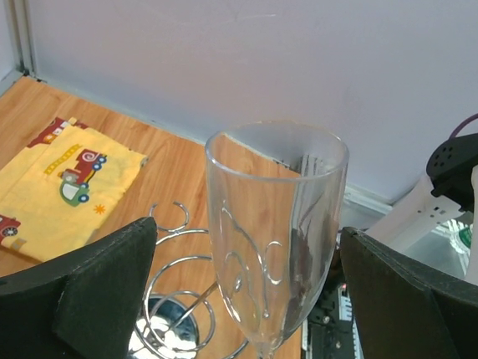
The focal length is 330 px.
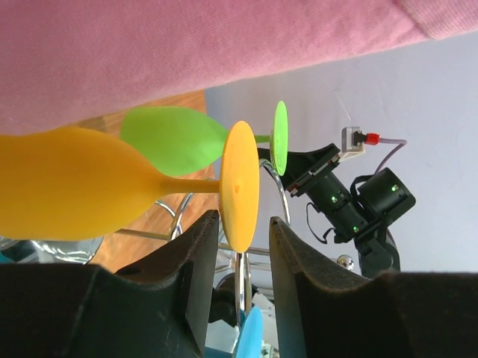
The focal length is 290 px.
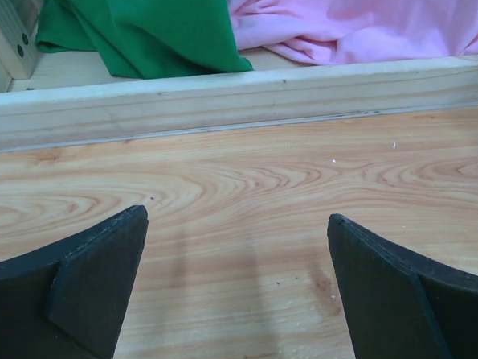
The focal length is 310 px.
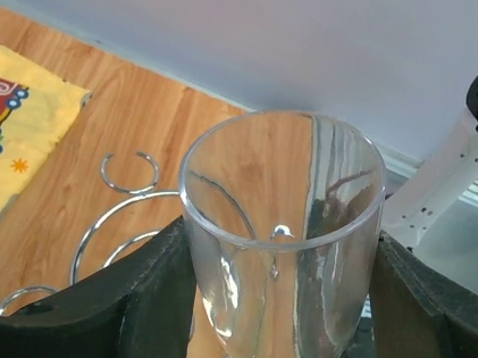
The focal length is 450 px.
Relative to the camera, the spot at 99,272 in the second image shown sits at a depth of 0.036 metres.
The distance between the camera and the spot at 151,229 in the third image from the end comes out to 0.502 metres.
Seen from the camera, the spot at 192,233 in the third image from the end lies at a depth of 0.110 metres.
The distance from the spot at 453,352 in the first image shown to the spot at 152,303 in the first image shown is 0.535 metres.
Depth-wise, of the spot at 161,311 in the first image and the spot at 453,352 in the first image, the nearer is the spot at 453,352 in the first image.
